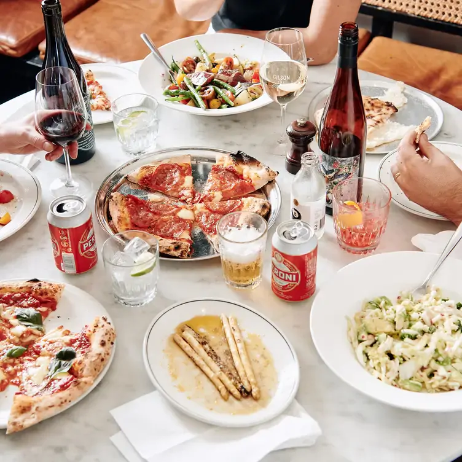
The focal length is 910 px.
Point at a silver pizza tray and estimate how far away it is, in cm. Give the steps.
Location: (199, 180)
Edges: (98, 189), (279, 200)
Span in the image = sqrt((279 - 98)^2 + (200 - 189)^2) = 181 px
Physical span ≈ 29.0 cm
Distance = focal length * physical span / span in the image = 910 * 29.0 / 181 = 145.8 cm
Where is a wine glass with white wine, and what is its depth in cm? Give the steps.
Location: (283, 71)
Edges: (282, 155), (284, 27)
Span in the image = sqrt((284 - 282)^2 + (155 - 27)^2) = 128 px
Physical span ≈ 21.1 cm
Distance = focal length * physical span / span in the image = 910 * 21.1 / 128 = 150.0 cm
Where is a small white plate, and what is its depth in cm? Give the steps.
Location: (248, 325)
Edges: (145, 335), (297, 383)
Span in the image = sqrt((297 - 145)^2 + (383 - 335)^2) = 159 px
Physical span ≈ 20.8 cm
Distance = focal length * physical span / span in the image = 910 * 20.8 / 159 = 119.0 cm
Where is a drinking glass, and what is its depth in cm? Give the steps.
Location: (62, 121)
Edges: (53, 67), (72, 194)
Span in the image = sqrt((72 - 53)^2 + (194 - 67)^2) = 128 px
Physical span ≈ 19.4 cm
Distance = focal length * physical span / span in the image = 910 * 19.4 / 128 = 137.9 cm
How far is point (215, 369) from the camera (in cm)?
115.9
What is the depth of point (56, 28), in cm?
149.2
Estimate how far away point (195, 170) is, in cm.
149.2
